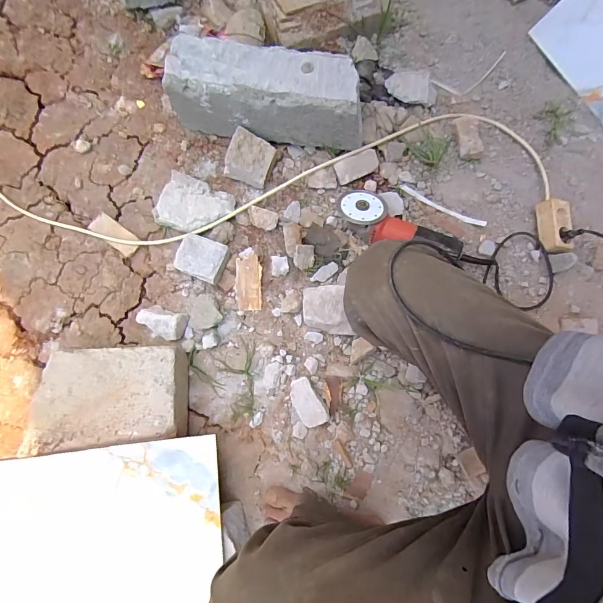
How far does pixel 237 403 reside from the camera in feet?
2.554

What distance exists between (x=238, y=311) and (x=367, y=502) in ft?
1.549

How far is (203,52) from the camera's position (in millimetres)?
749

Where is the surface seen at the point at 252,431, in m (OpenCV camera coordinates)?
(-0.102, 0.273, 0.767)

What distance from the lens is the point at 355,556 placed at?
324 millimetres

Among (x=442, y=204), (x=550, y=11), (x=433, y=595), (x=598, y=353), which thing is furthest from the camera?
(x=550, y=11)

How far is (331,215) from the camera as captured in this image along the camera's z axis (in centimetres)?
85.5

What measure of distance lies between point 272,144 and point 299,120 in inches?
4.52

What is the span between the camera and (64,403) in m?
0.672

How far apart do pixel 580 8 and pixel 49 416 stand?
1.502 meters

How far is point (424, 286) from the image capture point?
0.457m

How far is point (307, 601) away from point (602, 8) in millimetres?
1326

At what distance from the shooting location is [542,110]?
90.5 centimetres

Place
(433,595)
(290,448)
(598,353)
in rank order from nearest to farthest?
(598,353)
(433,595)
(290,448)

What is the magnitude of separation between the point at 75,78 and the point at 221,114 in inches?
15.76

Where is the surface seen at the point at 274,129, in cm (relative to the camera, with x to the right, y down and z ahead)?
(-6.0, -38.7, 82.7)

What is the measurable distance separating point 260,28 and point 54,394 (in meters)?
0.906

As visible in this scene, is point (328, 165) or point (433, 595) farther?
point (328, 165)

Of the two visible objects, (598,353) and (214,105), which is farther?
(214,105)

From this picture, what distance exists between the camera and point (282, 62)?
73.5cm

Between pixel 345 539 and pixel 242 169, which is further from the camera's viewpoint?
pixel 242 169

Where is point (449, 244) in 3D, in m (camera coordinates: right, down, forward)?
(0.307, -0.118, 0.760)

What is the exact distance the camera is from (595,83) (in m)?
0.892
